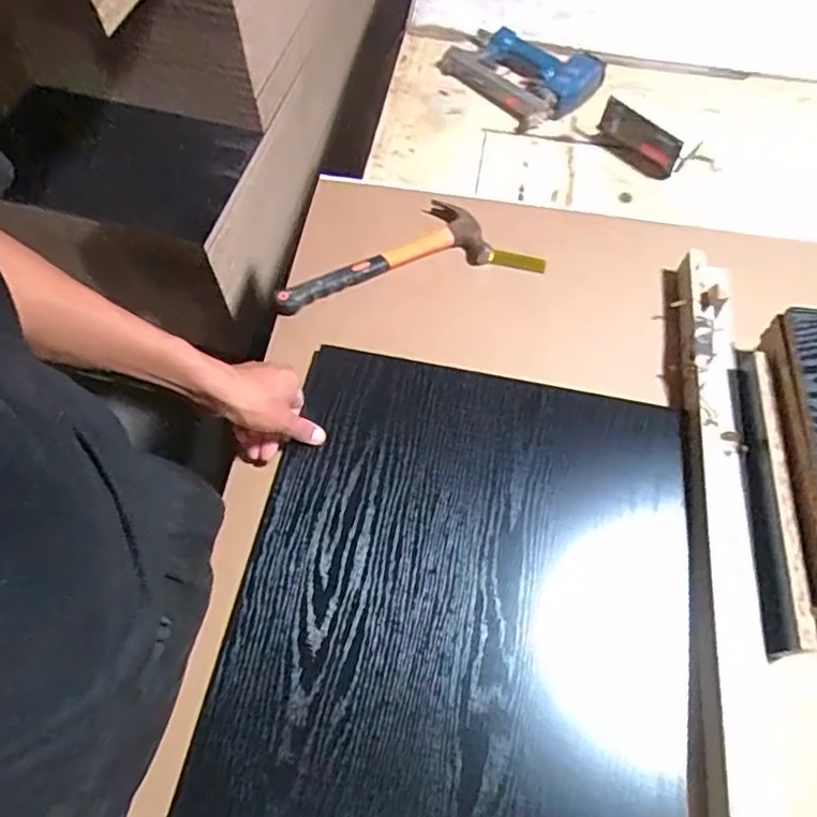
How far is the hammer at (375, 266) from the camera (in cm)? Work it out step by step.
Opposite edges: (273, 298), (488, 243)
True size across the view ~ 27.7 cm
Apparent size = sqrt((488 - 273)**2 + (298 - 243)**2) = 222 px
Focal length ~ 640 px
Distance = focal length * true size / apparent size = 640 * 27.7 / 222 = 79.9 cm
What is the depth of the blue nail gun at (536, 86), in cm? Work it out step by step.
Opposite edges: (437, 65), (605, 73)
True size across the view ~ 25.4 cm
Apparent size = sqrt((605 - 437)**2 + (73 - 65)**2) = 168 px
Distance = focal length * true size / apparent size = 640 * 25.4 / 168 = 96.8 cm
